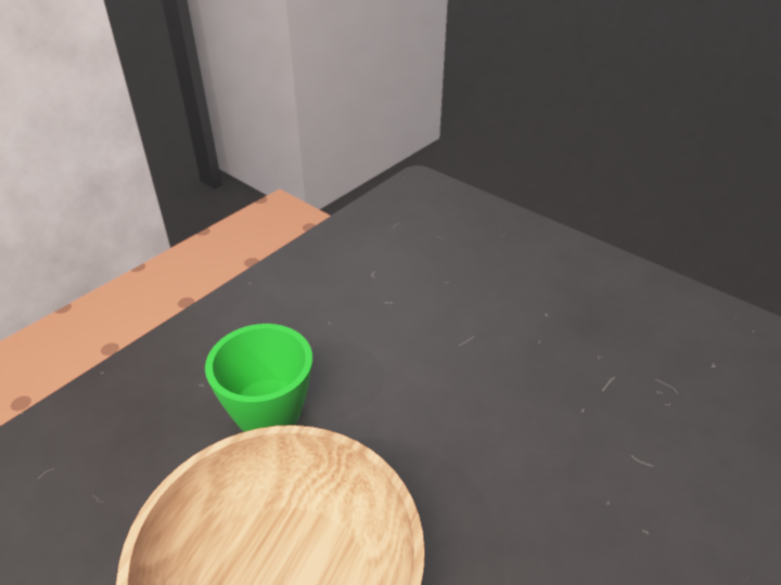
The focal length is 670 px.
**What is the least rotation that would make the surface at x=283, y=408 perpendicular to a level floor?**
11 deg

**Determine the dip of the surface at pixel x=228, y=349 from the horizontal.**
81 deg

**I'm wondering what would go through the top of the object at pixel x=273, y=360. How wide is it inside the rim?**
0.050 m

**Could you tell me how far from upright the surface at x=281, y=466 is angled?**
31 deg

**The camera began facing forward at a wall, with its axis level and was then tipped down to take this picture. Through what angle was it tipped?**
41 deg

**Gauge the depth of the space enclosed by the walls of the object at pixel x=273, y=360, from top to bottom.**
0.036 m

